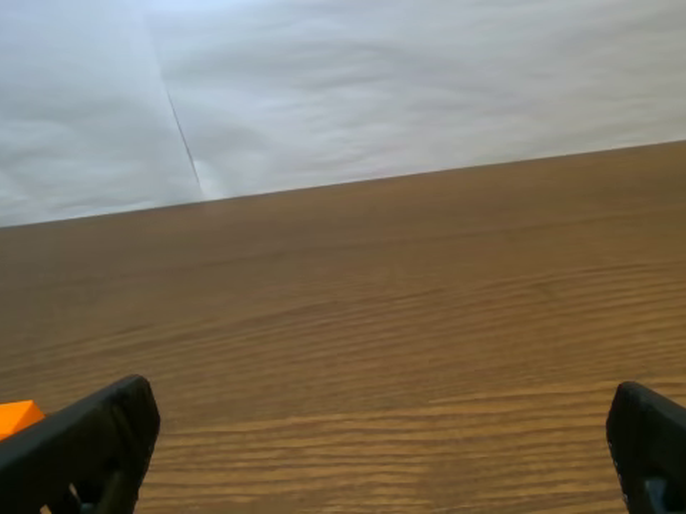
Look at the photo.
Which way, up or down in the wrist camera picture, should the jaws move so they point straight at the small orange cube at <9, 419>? Down
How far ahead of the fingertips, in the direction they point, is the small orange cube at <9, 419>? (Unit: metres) 0.143 meters
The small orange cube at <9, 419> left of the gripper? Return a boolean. True
